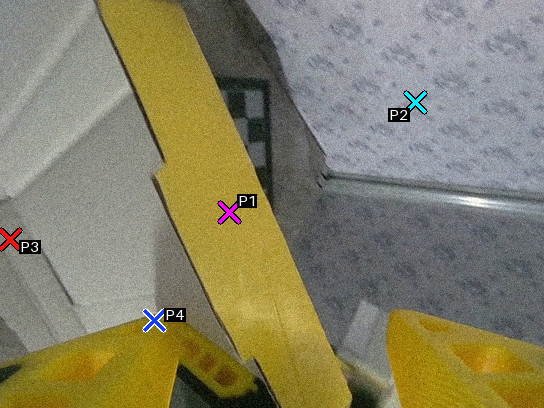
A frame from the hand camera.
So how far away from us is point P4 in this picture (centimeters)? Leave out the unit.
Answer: 8.4
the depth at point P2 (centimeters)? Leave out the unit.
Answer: 55.5
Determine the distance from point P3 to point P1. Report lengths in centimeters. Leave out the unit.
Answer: 25.2
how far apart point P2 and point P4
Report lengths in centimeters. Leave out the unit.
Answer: 57.5
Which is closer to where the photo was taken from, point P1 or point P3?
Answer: point P1
